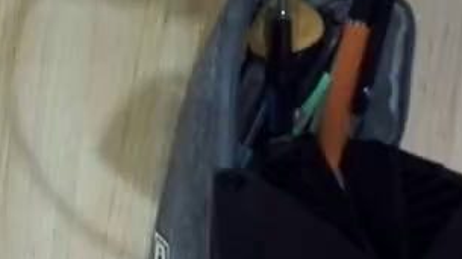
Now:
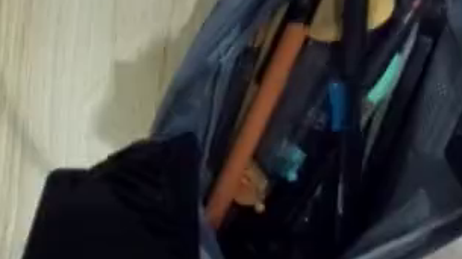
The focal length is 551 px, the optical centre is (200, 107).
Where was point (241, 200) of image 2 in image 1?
hidden
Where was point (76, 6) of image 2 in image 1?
[61, 30]
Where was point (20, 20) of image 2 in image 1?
[12, 40]
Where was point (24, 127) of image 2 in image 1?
[11, 133]
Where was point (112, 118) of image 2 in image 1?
[89, 126]
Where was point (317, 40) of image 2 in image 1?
[259, 58]
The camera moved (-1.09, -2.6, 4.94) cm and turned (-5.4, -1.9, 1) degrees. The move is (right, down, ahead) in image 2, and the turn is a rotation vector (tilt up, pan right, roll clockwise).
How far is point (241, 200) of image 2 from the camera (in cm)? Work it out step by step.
Match in image 1: hidden, so can't triangulate
Depth by eye ≈ 26.7 cm
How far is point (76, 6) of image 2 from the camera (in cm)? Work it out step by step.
Match in image 1: (61, 30)
Lens distortion: small
Without the rotation = (61, 30) rotated by (5.4, 1.9, -1) degrees = (76, -21)
Parallax in y = -21 − 6 = -27 px
Pixels from centre = -21 − 107 = -128 px
Depth = (focal length × move down − pixels from centre × move ahead) / parallax = (551 × (-2.6) − (-128) × 4.94) / (-27) = (-1432.6 − (-632.32)) / (-27) = -800.28 / (-27) = 29.6 cm
